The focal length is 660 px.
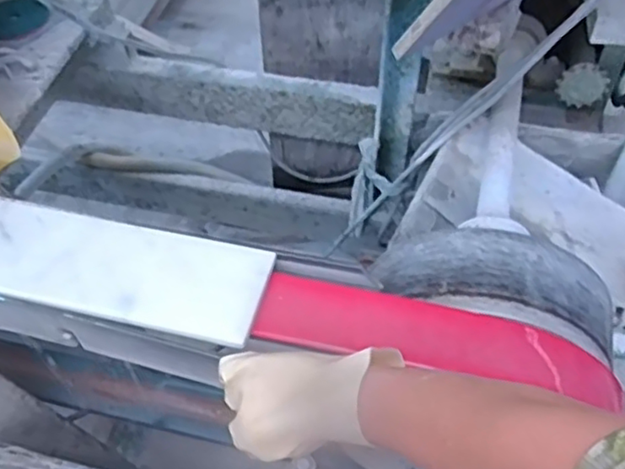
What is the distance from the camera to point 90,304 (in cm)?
57.1

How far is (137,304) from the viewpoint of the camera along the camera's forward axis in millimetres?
568

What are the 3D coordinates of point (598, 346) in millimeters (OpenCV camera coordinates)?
(265, 105, 611)

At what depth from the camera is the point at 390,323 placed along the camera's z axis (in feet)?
1.769

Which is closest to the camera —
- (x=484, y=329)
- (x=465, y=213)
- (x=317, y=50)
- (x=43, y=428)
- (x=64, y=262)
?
(x=484, y=329)

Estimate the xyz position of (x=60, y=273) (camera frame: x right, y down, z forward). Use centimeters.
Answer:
(-23.2, 3.7, 59.8)

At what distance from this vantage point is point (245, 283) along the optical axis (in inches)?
23.10

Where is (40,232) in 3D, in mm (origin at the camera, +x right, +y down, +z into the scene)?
(-260, -1, 622)

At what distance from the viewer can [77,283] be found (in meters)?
0.592

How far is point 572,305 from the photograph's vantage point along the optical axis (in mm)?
611

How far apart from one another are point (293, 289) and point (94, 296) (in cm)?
17.7

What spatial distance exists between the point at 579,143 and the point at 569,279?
16.97 inches

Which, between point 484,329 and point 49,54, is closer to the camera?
point 484,329

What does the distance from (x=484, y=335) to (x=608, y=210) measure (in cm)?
57.4

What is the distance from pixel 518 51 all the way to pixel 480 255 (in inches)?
20.04

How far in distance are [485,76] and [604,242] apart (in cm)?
31.8

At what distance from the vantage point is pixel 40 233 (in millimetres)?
622

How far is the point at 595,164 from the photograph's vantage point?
1.053m

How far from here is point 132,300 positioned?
0.570m

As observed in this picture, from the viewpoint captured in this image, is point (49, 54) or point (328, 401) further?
point (49, 54)

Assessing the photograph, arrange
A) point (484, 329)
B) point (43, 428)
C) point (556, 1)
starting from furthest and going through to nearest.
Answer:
point (556, 1), point (43, 428), point (484, 329)

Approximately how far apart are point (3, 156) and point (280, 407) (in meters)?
0.487

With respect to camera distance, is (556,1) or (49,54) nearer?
(49,54)
